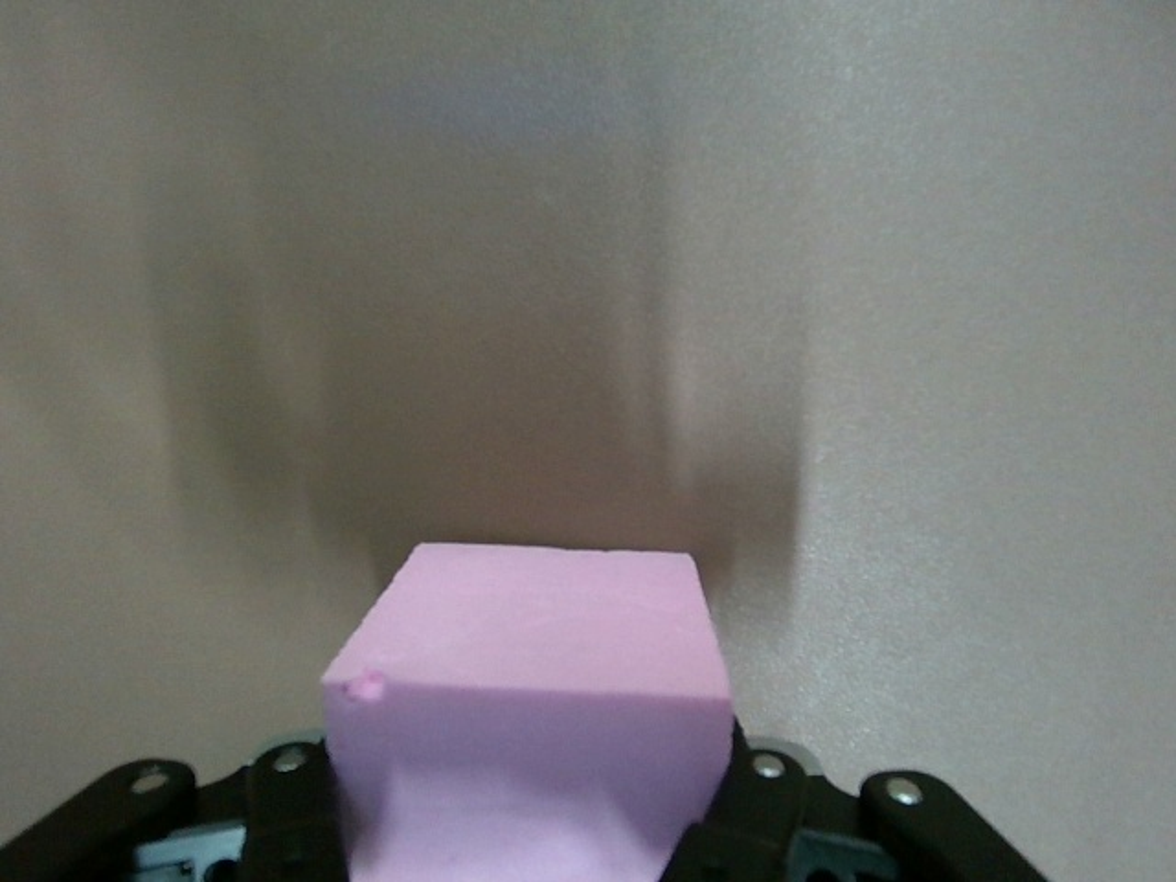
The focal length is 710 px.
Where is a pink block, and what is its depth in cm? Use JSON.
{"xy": [528, 699], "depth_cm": 10.9}
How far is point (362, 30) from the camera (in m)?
0.146
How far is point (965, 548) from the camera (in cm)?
15.3
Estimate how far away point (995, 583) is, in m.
0.154
